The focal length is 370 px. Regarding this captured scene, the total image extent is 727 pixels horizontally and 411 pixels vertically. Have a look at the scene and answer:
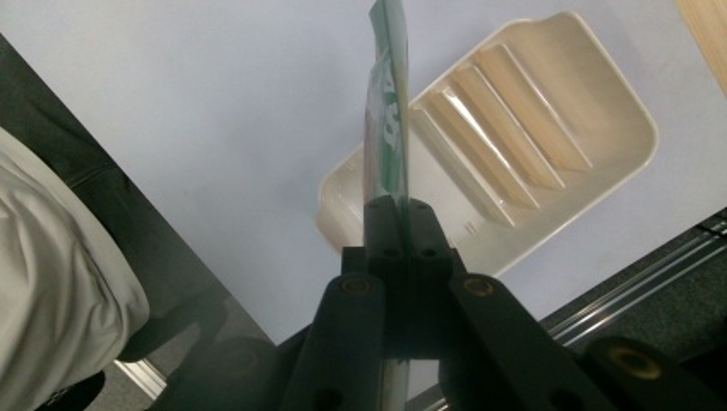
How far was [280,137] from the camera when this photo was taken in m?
0.358

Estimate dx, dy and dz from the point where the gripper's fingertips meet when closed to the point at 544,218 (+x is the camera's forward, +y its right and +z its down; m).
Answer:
(0.183, 0.136, 0.004)

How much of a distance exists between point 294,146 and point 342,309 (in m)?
0.307

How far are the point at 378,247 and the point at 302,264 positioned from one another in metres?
0.311

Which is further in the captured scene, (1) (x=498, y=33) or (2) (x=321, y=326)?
(1) (x=498, y=33)

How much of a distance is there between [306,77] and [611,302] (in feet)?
3.933

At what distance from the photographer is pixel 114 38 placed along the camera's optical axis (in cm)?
34.4

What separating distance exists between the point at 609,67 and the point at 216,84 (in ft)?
1.054

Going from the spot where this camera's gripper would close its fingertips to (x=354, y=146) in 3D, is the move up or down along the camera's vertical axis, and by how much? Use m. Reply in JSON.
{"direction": "up", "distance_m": 0.063}

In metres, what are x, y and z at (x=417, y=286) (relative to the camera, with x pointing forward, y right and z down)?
(0.083, 0.012, 0.018)

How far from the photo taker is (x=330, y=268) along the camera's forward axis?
1.271 feet

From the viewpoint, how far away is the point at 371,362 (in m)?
0.055

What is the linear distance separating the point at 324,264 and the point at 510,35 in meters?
0.268

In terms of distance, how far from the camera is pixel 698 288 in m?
1.106

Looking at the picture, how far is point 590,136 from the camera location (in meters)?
0.325

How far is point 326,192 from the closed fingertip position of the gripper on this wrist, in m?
0.227

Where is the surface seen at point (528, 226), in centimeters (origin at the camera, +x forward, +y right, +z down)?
(30.3, 13.5, 1.8)

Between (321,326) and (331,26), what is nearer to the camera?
(321,326)

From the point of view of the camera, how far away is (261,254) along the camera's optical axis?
0.387 m

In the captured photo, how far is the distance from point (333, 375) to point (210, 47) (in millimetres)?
362

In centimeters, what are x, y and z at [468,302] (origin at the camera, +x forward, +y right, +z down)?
(6.9, 2.0, 1.8)

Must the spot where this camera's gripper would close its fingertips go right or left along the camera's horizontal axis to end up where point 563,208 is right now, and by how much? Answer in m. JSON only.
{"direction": "right", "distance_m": 0.147}

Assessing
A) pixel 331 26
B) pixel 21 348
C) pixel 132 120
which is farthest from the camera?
pixel 21 348

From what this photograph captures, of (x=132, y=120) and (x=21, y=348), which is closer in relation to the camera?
(x=132, y=120)

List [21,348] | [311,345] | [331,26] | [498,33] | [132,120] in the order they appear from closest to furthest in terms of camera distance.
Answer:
[311,345]
[498,33]
[331,26]
[132,120]
[21,348]

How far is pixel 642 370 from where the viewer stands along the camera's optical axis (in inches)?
2.08

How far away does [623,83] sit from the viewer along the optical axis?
25.3cm
